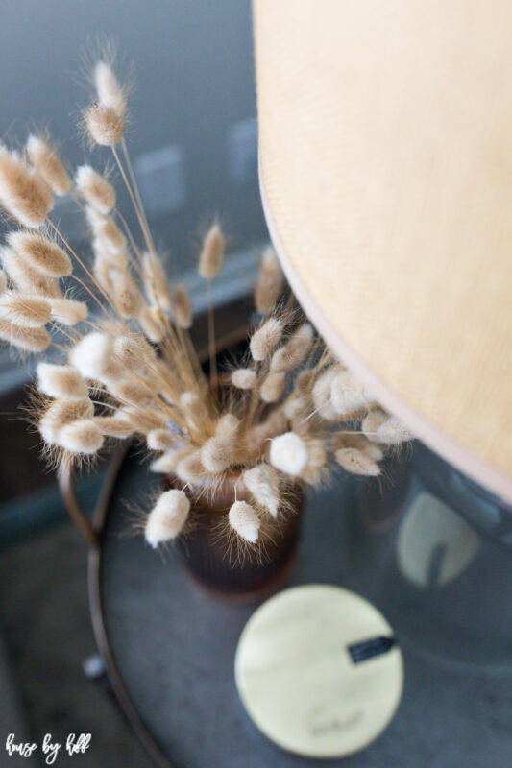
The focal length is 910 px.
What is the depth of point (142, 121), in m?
0.70
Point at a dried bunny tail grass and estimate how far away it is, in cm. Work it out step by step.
Location: (268, 282)
Edges: (264, 314), (272, 249)
Size in pixels = √((272 - 264)² + (314 - 249)²) = 65 px
Physical size ≈ 3.7 cm
Distance from the camera = focal length · physical size / size in pixels = 910 · 3.7 / 65 = 51.8 cm
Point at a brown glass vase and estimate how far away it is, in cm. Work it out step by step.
Location: (234, 554)
Edges: (178, 542), (296, 544)
Size in pixels = √((296 - 178)² + (544 - 542)²) = 118 px
Physical size ≈ 7.2 cm
Distance from the camera = focal length · physical size / size in pixels = 910 · 7.2 / 118 = 55.5 cm
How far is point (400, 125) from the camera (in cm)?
30.0
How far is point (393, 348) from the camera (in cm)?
32.0
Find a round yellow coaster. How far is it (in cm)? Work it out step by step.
Location: (319, 671)
Edges: (280, 592), (357, 748)
Size in pixels = √((357 - 280)² + (748 - 592)²) = 174 px
Physical size ≈ 11.0 cm
Distance from the camera = focal length · physical size / size in pixels = 910 · 11.0 / 174 = 57.5 cm
